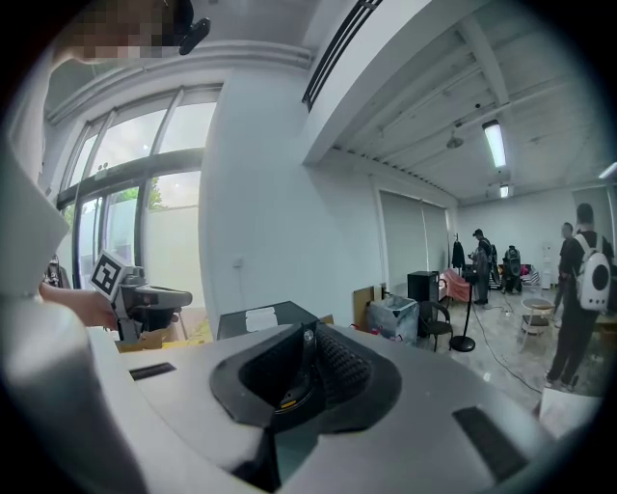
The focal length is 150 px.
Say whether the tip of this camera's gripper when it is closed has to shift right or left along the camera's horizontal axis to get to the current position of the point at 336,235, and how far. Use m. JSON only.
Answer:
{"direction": "right", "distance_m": 0.352}

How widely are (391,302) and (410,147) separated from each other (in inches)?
91.73

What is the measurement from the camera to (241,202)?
4.670 ft

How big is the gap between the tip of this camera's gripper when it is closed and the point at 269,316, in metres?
0.780

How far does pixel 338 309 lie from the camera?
1.784 meters

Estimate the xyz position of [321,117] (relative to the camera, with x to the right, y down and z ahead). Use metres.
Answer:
(0.109, -1.249, 1.097)

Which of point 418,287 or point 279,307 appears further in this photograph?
point 418,287

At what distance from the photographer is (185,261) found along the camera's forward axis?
1414 millimetres

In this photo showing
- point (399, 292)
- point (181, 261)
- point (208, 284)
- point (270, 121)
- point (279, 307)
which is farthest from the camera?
point (399, 292)

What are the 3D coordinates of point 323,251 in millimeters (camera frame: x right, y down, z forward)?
(163, 29, 1743)

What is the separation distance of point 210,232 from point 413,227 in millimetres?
3667

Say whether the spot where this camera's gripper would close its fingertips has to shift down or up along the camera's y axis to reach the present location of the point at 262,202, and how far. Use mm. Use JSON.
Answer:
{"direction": "up", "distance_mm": 566}

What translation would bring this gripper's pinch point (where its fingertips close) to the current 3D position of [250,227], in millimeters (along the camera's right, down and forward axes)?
(-619, -281, 1341)

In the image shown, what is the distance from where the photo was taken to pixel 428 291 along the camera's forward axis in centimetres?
187.8

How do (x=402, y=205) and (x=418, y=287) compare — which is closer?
(x=418, y=287)

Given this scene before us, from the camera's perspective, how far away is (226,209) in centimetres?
136.3

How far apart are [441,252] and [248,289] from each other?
16.364 feet

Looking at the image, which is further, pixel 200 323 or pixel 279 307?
pixel 200 323

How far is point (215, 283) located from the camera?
1286 millimetres

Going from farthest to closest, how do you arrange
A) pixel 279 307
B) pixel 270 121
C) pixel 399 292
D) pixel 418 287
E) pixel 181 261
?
pixel 399 292
pixel 418 287
pixel 270 121
pixel 181 261
pixel 279 307

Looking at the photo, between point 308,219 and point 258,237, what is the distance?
0.604 m

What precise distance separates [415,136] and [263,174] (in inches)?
80.74

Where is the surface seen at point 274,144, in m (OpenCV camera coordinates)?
(-0.449, -1.319, 1.572)

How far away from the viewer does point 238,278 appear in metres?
1.376

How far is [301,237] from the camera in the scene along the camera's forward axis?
1648 mm

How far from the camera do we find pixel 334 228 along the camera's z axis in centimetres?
182.2

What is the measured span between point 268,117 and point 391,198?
257.8 centimetres
